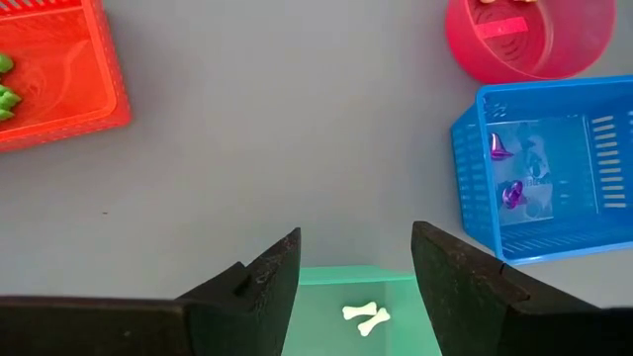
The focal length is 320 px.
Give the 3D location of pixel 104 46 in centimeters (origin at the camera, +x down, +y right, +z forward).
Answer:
(-7.5, -12.0, 17.6)

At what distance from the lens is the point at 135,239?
22.1cm

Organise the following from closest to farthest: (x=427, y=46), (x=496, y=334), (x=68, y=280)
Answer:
(x=496, y=334)
(x=68, y=280)
(x=427, y=46)

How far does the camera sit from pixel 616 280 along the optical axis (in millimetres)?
273

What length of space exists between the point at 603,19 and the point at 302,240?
277 millimetres

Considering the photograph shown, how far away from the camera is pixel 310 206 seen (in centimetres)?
23.9

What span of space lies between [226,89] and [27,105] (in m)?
0.130

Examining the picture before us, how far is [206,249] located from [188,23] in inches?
6.51

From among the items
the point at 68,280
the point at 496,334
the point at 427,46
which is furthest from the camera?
the point at 427,46

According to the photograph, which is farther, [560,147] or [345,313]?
[560,147]

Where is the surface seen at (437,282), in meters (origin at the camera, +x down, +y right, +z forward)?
(0.026, 0.031, 0.083)

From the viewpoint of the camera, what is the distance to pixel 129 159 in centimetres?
22.3

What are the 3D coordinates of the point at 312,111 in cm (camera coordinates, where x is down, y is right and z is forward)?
(-5.3, -0.5, 24.3)

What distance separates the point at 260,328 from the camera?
0.063 metres

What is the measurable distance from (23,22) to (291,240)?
0.858ft

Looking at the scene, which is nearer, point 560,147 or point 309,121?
point 309,121

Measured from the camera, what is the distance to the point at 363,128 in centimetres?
24.8

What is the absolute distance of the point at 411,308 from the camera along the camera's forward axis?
8.51 inches

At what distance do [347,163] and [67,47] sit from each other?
0.212 meters

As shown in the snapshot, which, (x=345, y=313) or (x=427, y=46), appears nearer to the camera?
(x=345, y=313)

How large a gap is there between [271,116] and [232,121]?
0.028m

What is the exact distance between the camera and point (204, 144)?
230 mm

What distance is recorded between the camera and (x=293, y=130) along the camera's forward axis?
24.0 cm
